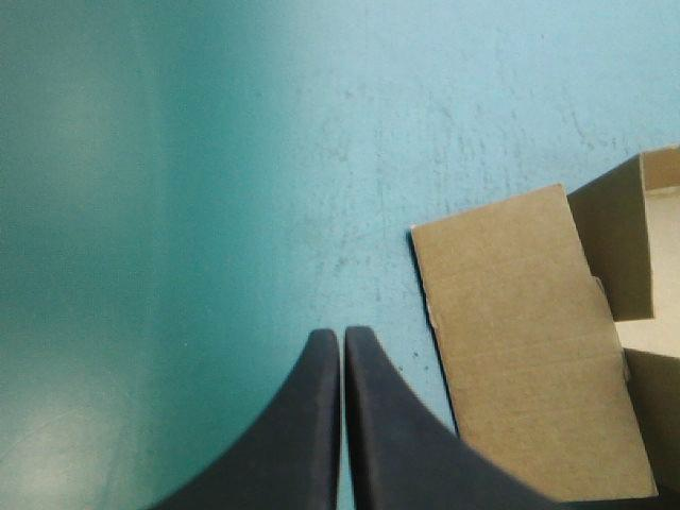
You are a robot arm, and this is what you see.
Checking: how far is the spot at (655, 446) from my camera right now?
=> Approximately 27.7 centimetres.
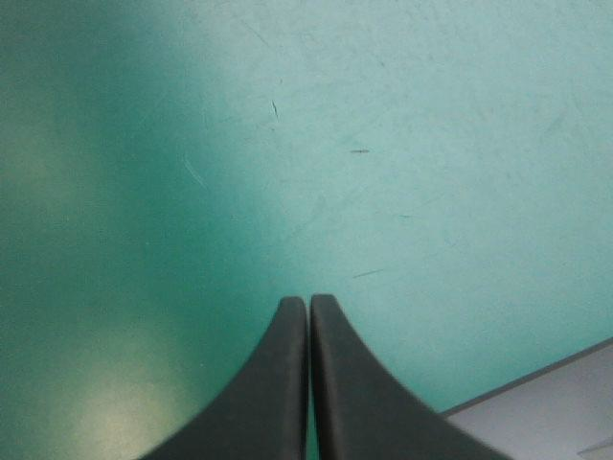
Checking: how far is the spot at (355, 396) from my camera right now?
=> Approximately 7.4 centimetres.
